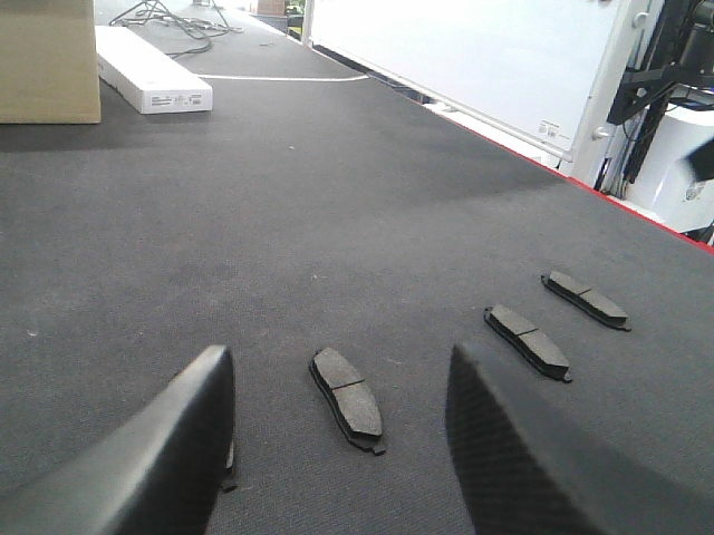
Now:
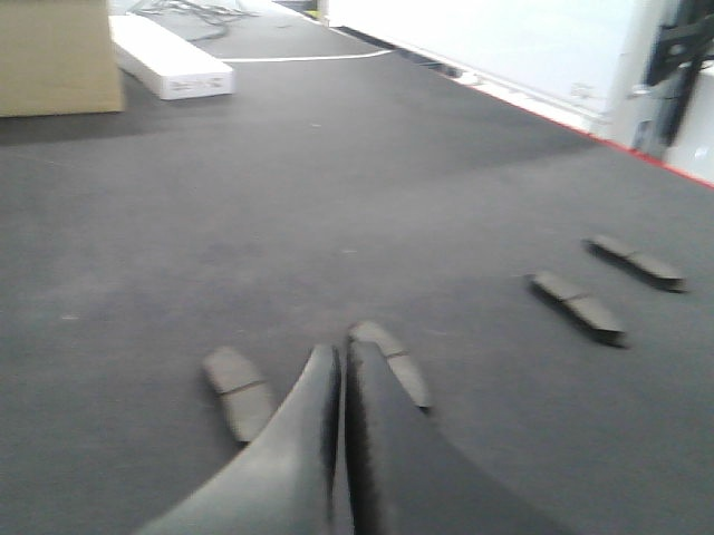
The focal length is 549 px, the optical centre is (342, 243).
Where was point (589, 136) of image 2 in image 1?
[553, 172]
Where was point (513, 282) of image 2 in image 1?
[471, 314]
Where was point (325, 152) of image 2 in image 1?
[299, 175]
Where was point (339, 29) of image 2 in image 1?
[321, 50]
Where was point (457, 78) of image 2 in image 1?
[432, 107]
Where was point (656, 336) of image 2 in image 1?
[600, 372]
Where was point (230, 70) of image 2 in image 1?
[210, 88]
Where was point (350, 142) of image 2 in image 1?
[324, 166]
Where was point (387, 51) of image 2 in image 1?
[366, 76]
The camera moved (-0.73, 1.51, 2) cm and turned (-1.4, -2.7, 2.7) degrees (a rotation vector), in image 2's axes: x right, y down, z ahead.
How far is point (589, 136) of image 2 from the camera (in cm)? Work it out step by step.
In image 1: (553, 172)
Lens distortion: small
Corrected for the turn = (553, 172) rotated by (1.4, 2.7, -2.7) degrees = (580, 146)
Disparity in y = 146 - 136 = 10 px
Pixels from centre = 146 - 243 = -97 px
Depth = (focal length × move down - pixels from centre × move ahead) / disparity = (549 × 1.51 - (-97) × 2) / 10 = (828.99 - (-194)) / 10 = 1022.99 / 10 = 102.3 cm
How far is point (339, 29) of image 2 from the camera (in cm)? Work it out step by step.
In image 1: (321, 50)
Lens distortion: small
Corrected for the turn = (321, 50) rotated by (1.4, 2.7, -2.7) degrees = (337, 36)
Disparity in y = 36 - 29 = 7 px, too small to triangulate
Depth by eye ≈ 181.9 cm
